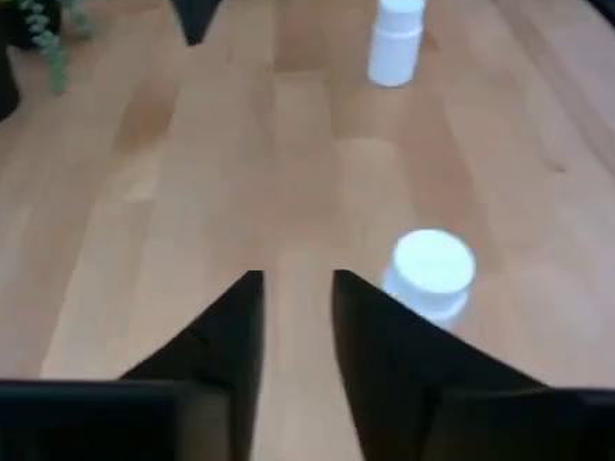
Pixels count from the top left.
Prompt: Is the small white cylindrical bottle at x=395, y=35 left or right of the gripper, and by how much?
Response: 110mm right or so.

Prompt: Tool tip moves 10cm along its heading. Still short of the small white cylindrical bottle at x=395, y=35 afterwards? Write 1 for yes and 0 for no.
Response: 1

